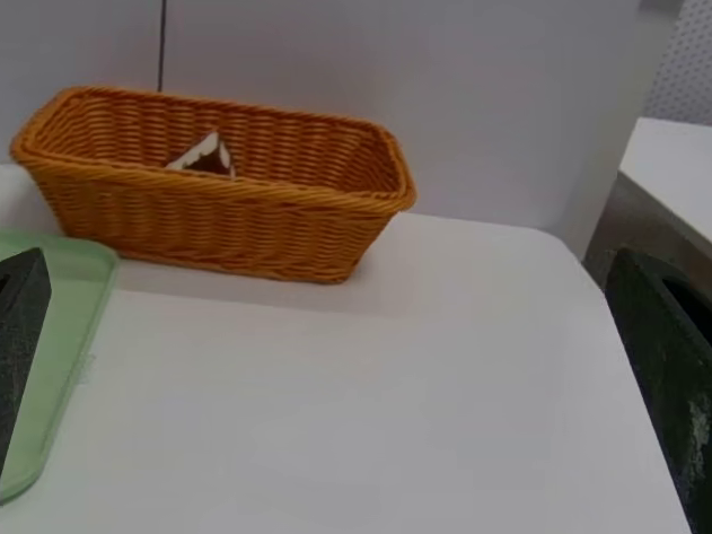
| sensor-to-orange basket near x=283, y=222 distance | 52.4 cm |
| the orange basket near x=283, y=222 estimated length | 26.6 cm |
